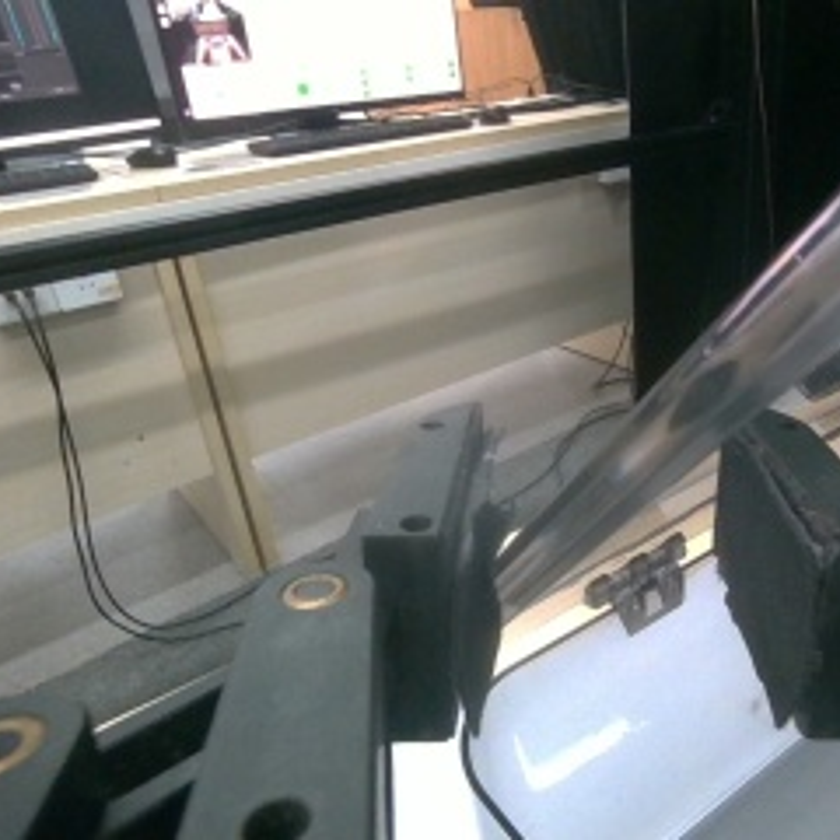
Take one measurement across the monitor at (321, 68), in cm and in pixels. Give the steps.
Actual size ≈ 59.9 cm
Opposite edges: (166, 68), (460, 68)
Apparent size = 460 - 166 = 294 px
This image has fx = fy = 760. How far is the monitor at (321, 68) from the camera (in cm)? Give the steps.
Depth = focal length × actual size / apparent size = 760 × 59.9 / 294 = 154.8 cm
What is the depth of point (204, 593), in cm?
142.9
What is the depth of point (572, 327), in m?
1.746
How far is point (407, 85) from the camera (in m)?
1.618
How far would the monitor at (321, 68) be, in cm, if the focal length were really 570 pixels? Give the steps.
Depth = focal length × actual size / apparent size = 570 × 59.9 / 294 = 116.1 cm
